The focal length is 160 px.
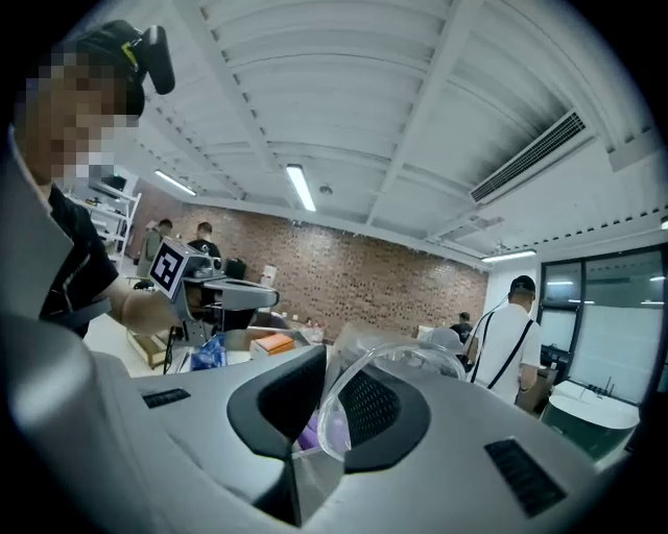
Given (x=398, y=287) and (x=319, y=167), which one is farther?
(x=398, y=287)

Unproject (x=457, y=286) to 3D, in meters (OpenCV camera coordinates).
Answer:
(3.945, 0.525, 4.001)

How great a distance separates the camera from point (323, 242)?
431.7 cm

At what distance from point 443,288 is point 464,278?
3.134ft

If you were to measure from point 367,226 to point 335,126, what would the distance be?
2761mm

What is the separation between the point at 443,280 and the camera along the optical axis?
4.033 meters

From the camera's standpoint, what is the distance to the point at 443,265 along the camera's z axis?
160.67 inches

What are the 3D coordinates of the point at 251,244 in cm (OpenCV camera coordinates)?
(-239.3, -75.8, 447.9)

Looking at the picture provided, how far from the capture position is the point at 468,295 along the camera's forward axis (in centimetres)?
395.5

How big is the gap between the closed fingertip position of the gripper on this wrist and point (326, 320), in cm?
417.6

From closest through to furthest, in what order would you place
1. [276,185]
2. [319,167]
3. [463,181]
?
[463,181] → [319,167] → [276,185]

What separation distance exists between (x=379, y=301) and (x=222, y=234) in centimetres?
537.1

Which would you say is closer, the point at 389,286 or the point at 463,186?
the point at 463,186

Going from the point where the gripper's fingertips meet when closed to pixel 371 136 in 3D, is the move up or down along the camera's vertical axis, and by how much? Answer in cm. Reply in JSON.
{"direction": "up", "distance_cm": 189.2}

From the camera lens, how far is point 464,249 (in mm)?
3659

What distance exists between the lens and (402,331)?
391.9cm

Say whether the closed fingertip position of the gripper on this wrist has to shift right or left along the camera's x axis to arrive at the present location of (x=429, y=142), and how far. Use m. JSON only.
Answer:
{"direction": "right", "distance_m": 1.282}

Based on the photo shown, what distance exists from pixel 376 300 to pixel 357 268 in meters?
1.009

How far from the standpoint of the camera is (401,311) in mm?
3981

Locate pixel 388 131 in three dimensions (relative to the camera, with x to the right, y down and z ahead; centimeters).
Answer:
(77.9, -179.5, 158.1)

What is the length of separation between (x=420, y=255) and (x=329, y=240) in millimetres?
2658

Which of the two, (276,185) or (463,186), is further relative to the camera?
(276,185)

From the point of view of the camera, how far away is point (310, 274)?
4235 mm

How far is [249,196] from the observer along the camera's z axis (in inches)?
184.46

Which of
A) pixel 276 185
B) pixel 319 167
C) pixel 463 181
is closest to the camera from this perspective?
pixel 463 181

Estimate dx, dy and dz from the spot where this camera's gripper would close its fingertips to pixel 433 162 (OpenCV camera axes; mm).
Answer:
(1504, -1589, 1630)

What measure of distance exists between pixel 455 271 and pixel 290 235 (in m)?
5.131
